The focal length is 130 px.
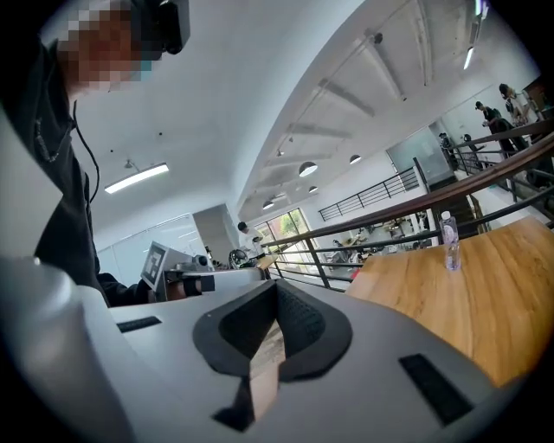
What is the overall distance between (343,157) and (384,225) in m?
5.512

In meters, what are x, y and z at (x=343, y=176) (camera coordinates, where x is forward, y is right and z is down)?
(6.636, 3.643, -2.288)

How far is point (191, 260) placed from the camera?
0.192m

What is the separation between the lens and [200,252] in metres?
2.725

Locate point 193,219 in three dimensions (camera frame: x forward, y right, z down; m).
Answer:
(2.826, -2.010, 0.028)

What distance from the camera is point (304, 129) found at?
3.670 metres

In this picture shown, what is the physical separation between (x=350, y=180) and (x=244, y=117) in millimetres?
6500

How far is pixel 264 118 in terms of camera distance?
49.24 inches

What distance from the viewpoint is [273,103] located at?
103.9 cm

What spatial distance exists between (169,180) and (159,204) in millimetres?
656

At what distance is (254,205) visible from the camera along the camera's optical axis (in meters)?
6.226

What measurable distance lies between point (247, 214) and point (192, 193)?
3.218 metres

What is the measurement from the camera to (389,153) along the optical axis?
14.741 feet

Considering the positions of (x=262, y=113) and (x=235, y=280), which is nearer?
(x=235, y=280)

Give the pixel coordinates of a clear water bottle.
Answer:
(448, 240)

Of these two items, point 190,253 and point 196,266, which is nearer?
point 196,266

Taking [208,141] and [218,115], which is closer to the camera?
[218,115]

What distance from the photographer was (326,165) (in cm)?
656.6
